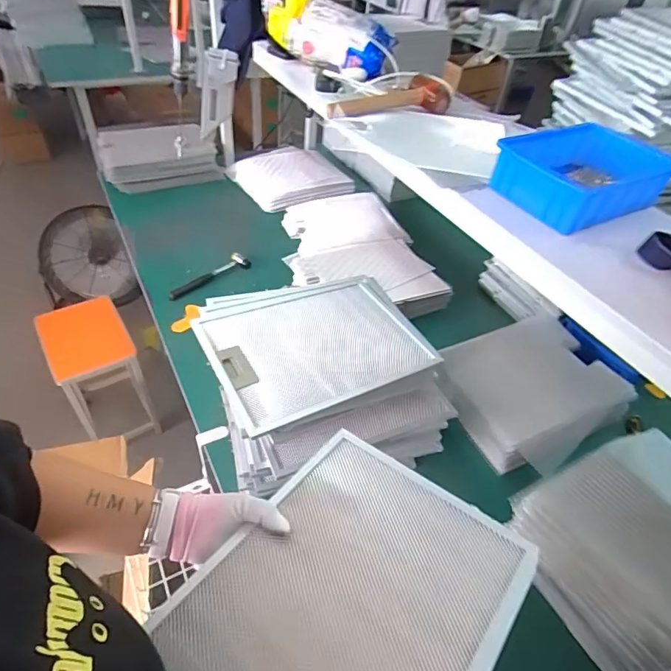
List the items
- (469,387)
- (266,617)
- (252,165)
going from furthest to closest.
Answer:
(252,165) → (469,387) → (266,617)

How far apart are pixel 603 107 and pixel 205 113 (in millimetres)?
830

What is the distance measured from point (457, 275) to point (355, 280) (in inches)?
21.30

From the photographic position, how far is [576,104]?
93.1 cm

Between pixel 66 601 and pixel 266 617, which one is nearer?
pixel 66 601

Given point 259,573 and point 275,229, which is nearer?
point 259,573

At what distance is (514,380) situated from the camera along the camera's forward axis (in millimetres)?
919

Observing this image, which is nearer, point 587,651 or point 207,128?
point 587,651

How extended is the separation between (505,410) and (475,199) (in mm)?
396

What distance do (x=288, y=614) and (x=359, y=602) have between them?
0.070 metres

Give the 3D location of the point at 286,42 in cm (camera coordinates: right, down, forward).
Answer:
(-11.6, -69.7, 111.9)

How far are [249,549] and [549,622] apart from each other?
22.35 inches

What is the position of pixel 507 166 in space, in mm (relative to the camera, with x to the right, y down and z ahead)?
(265, -260, 717)

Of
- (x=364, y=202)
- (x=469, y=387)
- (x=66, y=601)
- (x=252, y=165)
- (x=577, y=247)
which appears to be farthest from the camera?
(x=252, y=165)

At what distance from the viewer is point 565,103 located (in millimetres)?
951

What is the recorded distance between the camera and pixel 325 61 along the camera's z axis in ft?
3.676

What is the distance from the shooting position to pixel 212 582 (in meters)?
0.437

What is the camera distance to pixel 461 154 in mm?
828

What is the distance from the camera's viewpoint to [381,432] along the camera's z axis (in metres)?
0.773

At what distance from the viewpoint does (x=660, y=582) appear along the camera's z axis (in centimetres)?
62.0

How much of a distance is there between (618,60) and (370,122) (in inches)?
17.77

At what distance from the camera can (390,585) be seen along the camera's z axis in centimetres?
45.5

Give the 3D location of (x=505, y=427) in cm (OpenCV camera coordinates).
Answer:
(31.5, 17.1, 84.5)
